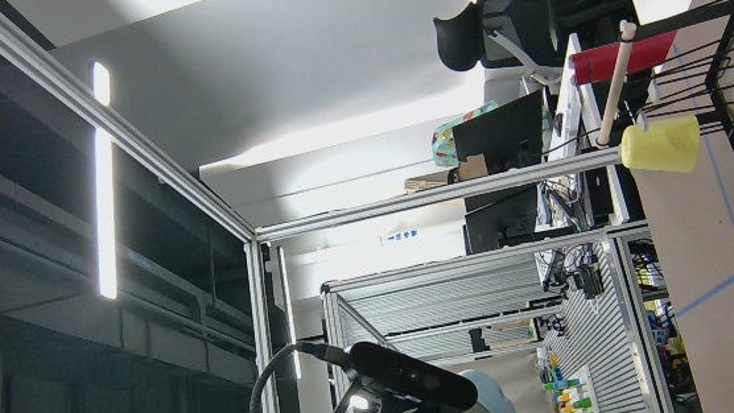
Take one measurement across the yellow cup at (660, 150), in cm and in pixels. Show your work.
Real size ≈ 6.4 cm
Endpoints: (660, 120), (660, 169)
Size in pixels = 169 - 120 = 49 px
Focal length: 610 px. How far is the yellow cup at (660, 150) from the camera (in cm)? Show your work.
Depth = focal length × real size / size in pixels = 610 × 6.4 / 49 = 79.7 cm
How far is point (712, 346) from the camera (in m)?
1.130
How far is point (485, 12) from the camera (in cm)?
292.0
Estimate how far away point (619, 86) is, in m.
0.791
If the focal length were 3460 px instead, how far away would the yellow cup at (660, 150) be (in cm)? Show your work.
Depth = focal length × real size / size in pixels = 3460 × 6.4 / 49 = 451.9 cm
